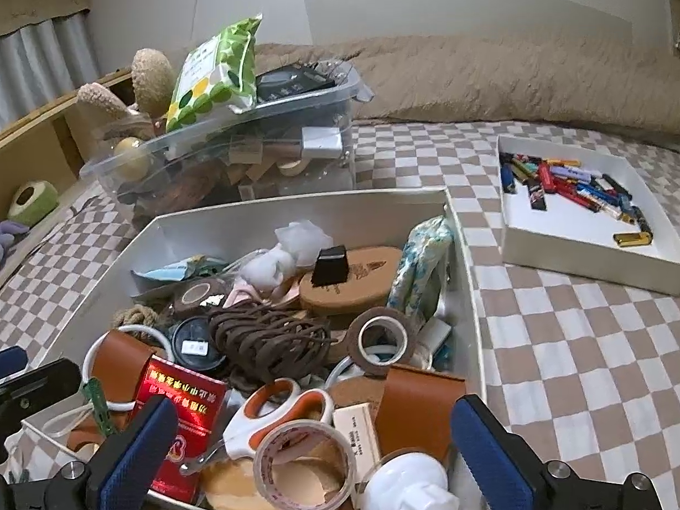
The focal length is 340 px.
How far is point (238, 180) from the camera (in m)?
0.395
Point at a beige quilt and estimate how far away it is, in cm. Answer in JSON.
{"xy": [434, 78], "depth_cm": 65.5}
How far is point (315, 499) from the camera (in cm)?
14.7
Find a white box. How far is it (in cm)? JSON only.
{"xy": [569, 238], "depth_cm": 28.3}
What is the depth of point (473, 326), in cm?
15.9
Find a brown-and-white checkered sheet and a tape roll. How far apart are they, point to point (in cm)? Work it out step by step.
Brown-and-white checkered sheet: at (594, 374), depth ≈ 22.1 cm
Tape roll: at (388, 318), depth ≈ 20.1 cm
Gap in the image plane ≈ 20.8 cm
Depth gap = 22.1 − 20.1 = 2.0 cm
Total distance = √(gap in the image plane² + depth gap²) = √(20.8² + 2.0²) = 20.9 cm
